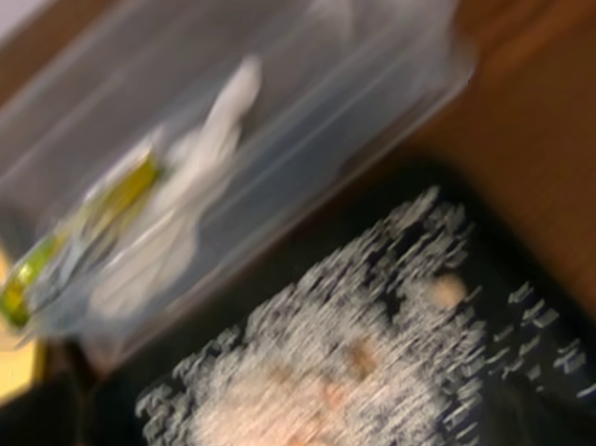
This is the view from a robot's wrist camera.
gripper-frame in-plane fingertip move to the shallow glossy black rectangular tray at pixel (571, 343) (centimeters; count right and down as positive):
(15.6, 8.1)
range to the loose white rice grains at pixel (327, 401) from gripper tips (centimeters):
19.4
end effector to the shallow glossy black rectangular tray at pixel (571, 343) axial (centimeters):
13.2
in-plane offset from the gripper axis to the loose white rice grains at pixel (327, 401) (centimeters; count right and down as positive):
(2.7, 13.1)
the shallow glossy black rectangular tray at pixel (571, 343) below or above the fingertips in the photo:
above
